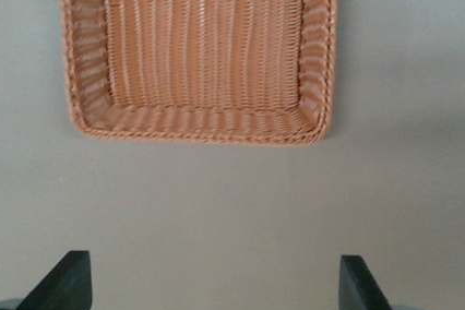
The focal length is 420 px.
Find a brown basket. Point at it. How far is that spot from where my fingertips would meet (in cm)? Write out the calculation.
Where the fingertips would meet: pixel (215, 278), depth ≈ 16.4 cm
Brown basket: pixel (197, 43), depth ≈ 58.8 cm
Ahead = object depth - fingertip depth = 58.8 - 16.4 = 42.4 cm
Right of the fingertips ≈ -5.3 cm
Down from the fingertips ≈ -16.7 cm
Straight-line distance = √(ahead² + right² + down²) = √(42.4² + (-5.3)² + (-16.7)²) = 45.9 cm
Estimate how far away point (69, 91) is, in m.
0.552
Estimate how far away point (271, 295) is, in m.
0.663
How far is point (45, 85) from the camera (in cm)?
61.5
